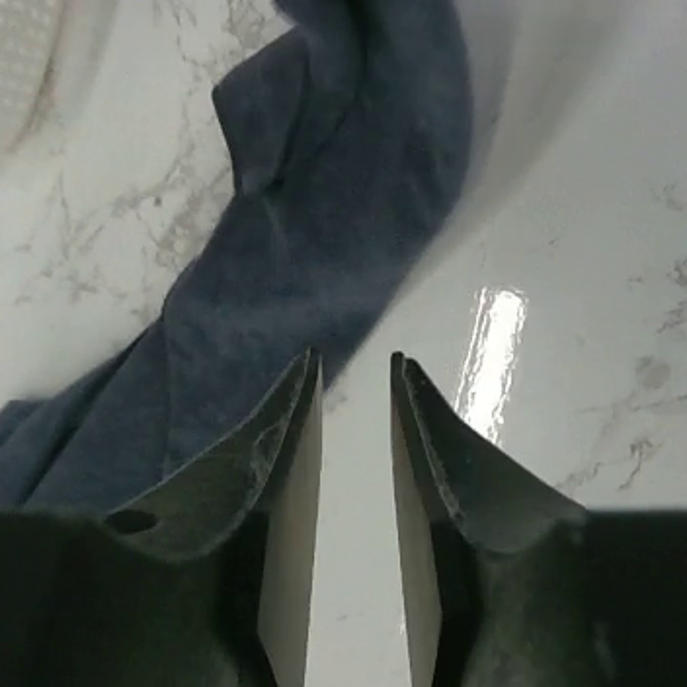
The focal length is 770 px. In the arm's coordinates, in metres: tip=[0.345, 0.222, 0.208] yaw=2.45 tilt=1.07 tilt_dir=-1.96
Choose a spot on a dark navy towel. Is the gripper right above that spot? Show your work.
Dark navy towel: at (348, 120)
Going straight down, the gripper lands at: (582, 368)
Offset right in the image: about -0.100 m
Offset up in the image: about 0.117 m
Image right, in the arm's axes = (cos(yaw), sin(yaw)) = (cos(2.45), sin(2.45)) = (-0.770, 0.638)
Image up, in the arm's axes = (-sin(yaw), cos(yaw)) = (-0.638, -0.770)
Move = offset right * image right + offset up * image up = -0.100 * (-0.770, 0.638) + 0.117 * (-0.638, -0.770) = (0.002, -0.154) m
New position = tip + move = (0.345, 0.222) + (0.002, -0.154) = (0.347, 0.068) m
Length of the move = sqrt(0.002^2 + (-0.154)^2) = 0.154 m
Lined up (within 0.02 m)? 0.154 >= 0.02, so no
